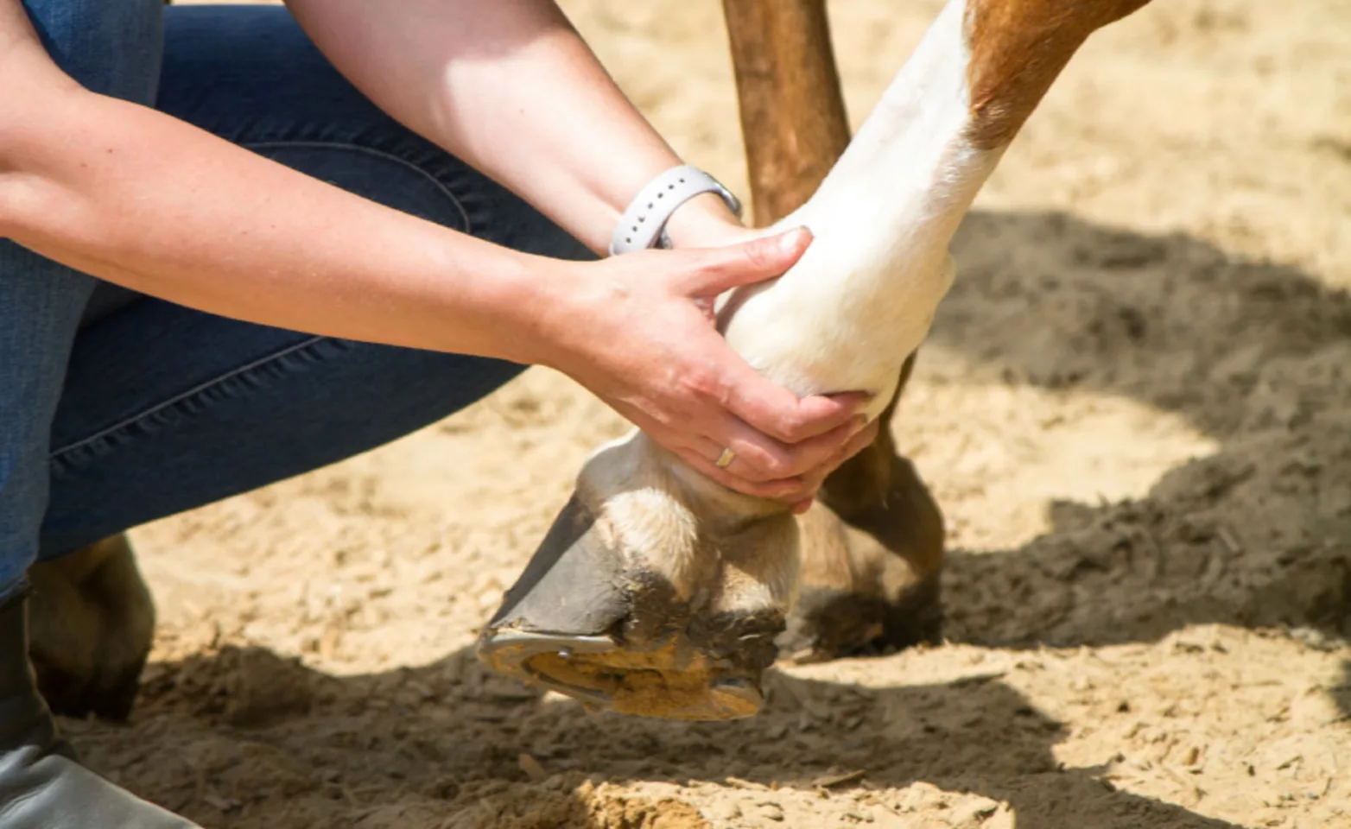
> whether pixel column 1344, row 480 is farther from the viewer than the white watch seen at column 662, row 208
yep
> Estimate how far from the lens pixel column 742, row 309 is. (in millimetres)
~1056 millimetres
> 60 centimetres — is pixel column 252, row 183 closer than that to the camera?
nope
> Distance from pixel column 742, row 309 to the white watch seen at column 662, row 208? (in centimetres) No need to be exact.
~7 centimetres
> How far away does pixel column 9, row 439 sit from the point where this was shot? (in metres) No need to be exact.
~1.02 metres
